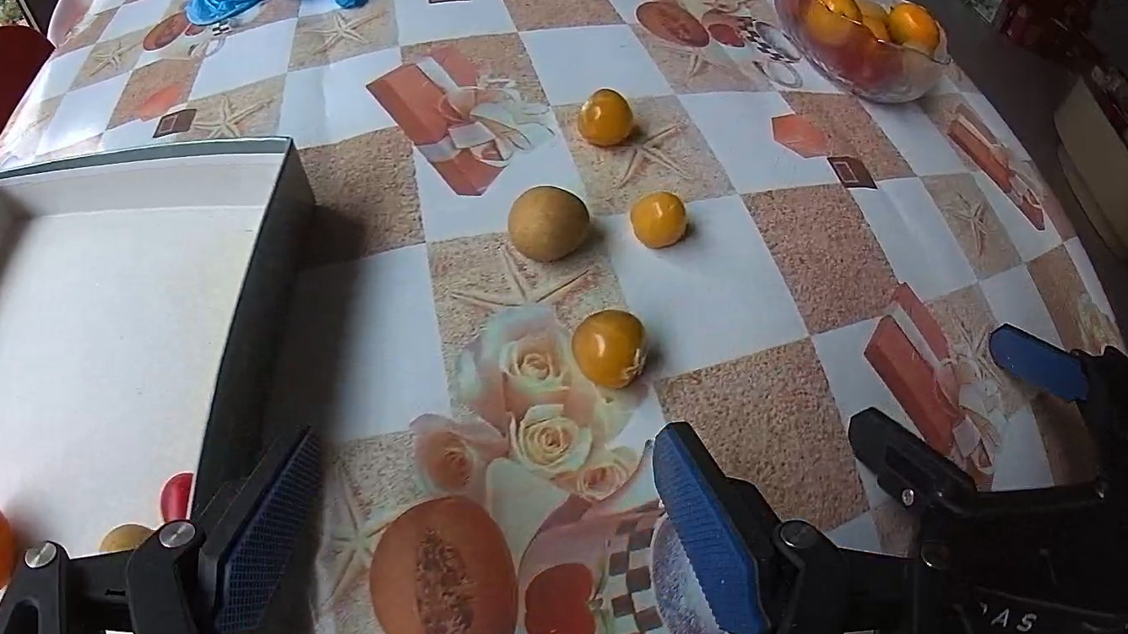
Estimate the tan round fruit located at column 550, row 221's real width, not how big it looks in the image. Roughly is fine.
26 millimetres.
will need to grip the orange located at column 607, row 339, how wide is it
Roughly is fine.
22 millimetres.
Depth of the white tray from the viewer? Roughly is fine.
164 millimetres.
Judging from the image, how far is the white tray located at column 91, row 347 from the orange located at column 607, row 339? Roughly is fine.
194 millimetres.
